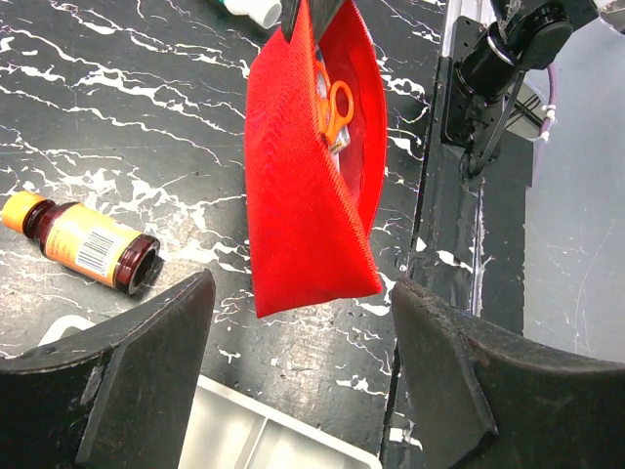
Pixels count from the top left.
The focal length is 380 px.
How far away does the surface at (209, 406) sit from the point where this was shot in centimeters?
26.8 centimeters
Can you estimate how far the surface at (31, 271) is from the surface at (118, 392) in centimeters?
25.3 centimeters
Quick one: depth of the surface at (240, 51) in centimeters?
38.5 centimeters
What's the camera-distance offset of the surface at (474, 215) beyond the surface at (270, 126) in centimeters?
21.4 centimeters
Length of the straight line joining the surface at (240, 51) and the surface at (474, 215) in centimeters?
28.9 centimeters
